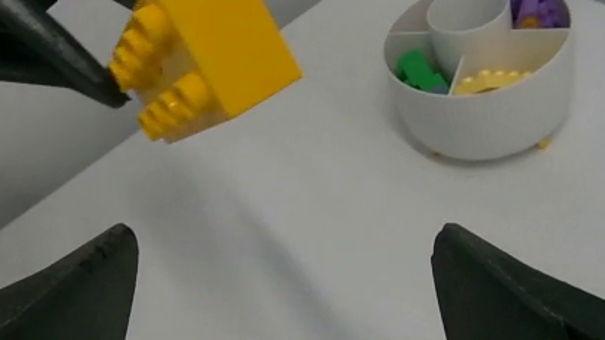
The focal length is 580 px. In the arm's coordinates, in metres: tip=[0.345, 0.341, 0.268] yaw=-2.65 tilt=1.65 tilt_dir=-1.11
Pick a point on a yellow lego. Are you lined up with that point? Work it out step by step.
Yellow lego: pixel (202, 54)
Going straight down, the gripper lands at: (285, 240)
Offset right in the picture ≈ 0.006 m, ignoring height (the point only appears left of the landing spot because of the viewpoint)
Offset up in the picture ≈ 0.000 m
Picture right, in the arm's axes = (cos(yaw), sin(yaw)) = (cos(-2.65), sin(-2.65)) = (-0.882, -0.472)
Picture up, in the arm's axes = (-sin(yaw), cos(yaw)) = (0.472, -0.882)
Move = offset right × picture right + offset up × picture up = 0.006 × (-0.882, -0.472) + 0.000 × (0.472, -0.882) = (-0.005, -0.003) m
New position = tip + move = (0.345, 0.341) + (-0.005, -0.003) = (0.340, 0.338) m
Distance to move = √((-0.005)² + (-0.003)²) = 0.006 m
Lined up (within 0.02 m)? 0.006 < 0.02, so yes
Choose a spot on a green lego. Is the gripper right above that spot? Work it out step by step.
Green lego: pixel (413, 69)
Going straight down, the gripper lands at: (285, 240)
Offset right in the picture ≈ 0.042 m
Offset up in the picture ≈ 0.291 m
Picture right, in the arm's axes = (cos(yaw), sin(yaw)) = (cos(-2.65), sin(-2.65)) = (-0.882, -0.472)
Picture up, in the arm's axes = (-sin(yaw), cos(yaw)) = (0.472, -0.882)
Move = offset right × picture right + offset up × picture up = 0.042 × (-0.882, -0.472) + 0.291 × (0.472, -0.882) = (0.100, -0.276) m
New position = tip + move = (0.345, 0.341) + (0.100, -0.276) = (0.445, 0.065) m
Distance to move = √(0.100² + (-0.276)²) = 0.294 m
Lined up (within 0.02 m)? 0.294 ≥ 0.02, so no
